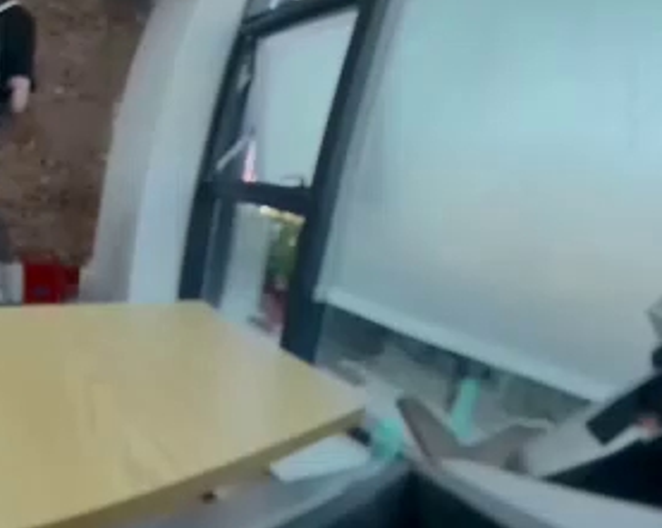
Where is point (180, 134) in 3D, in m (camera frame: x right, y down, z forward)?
(-0.770, -0.647, 1.775)

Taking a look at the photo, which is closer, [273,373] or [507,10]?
[273,373]

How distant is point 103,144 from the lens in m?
2.503

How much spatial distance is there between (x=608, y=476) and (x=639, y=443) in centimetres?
2.6

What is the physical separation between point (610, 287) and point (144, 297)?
1.979 m

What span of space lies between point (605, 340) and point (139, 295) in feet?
6.481

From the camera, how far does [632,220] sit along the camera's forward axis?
0.638 meters

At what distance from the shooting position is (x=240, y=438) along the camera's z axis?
1.435 feet

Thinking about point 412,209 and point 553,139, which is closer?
point 553,139

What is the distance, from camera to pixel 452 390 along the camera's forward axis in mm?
987

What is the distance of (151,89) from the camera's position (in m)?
1.890

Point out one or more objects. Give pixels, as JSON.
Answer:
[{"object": "table", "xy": [70, 414]}]

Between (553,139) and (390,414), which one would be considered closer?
(553,139)

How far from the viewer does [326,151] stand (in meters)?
1.188

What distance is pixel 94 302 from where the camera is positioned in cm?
249.0

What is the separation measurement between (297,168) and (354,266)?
570 mm

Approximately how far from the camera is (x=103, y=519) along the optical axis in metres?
0.281

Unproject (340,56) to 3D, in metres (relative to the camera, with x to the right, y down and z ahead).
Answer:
(0.014, -0.863, 1.402)
